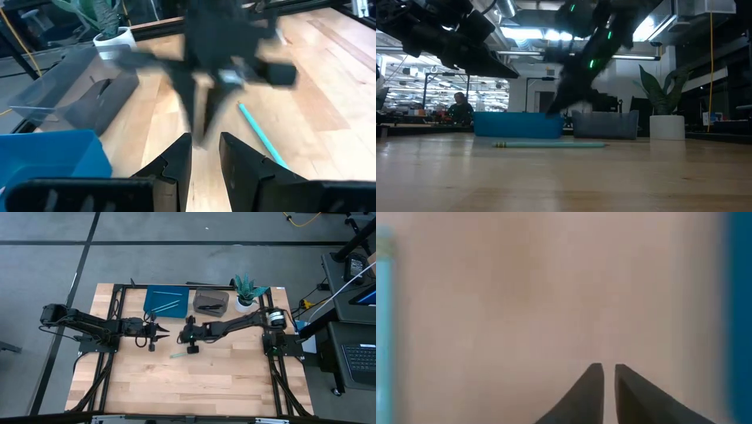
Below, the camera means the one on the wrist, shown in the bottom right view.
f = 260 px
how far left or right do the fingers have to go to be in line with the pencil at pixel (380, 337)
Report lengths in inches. 3.8in to the left.
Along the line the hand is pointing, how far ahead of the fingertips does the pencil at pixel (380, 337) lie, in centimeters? 0.6cm.
